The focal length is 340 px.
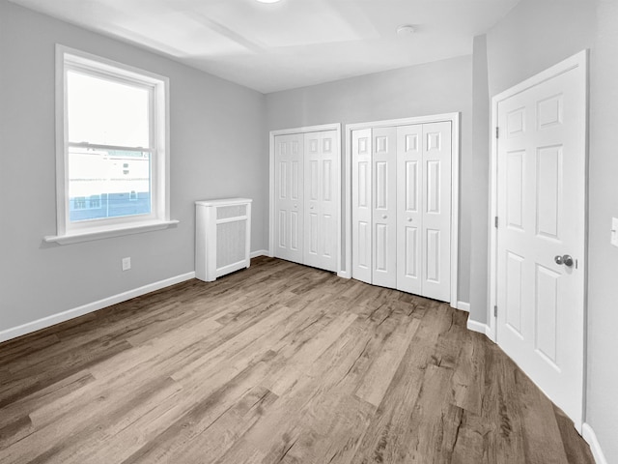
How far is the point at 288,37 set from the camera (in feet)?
10.4

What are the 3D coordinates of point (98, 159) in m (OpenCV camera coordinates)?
(-2.11, -0.72, 3.37)

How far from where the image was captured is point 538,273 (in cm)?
220

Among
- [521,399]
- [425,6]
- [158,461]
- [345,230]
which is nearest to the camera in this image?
[158,461]

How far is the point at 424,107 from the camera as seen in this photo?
12.1 feet

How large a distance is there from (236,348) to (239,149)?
3.19 m

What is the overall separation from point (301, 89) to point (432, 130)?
212cm

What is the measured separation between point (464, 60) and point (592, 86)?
6.85 ft

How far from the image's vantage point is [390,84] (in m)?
3.96

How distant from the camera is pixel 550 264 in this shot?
206 cm

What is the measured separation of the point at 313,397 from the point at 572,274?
1.64 metres

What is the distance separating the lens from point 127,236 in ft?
11.8

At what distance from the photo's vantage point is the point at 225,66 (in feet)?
13.3

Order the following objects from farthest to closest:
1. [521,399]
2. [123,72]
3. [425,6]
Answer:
[123,72] > [425,6] > [521,399]

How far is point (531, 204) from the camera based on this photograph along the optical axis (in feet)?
7.38

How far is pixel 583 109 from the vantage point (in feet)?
5.66

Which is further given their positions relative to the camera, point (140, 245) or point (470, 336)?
point (140, 245)

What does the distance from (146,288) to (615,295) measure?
396 centimetres

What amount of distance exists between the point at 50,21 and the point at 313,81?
2.83 metres

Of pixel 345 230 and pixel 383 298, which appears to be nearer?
pixel 383 298

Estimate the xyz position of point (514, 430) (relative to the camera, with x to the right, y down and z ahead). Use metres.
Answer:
(1.08, 1.05, 1.78)

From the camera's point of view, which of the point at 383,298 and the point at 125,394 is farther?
the point at 383,298

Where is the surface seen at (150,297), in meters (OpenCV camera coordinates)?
(-1.75, 0.72, 3.72)
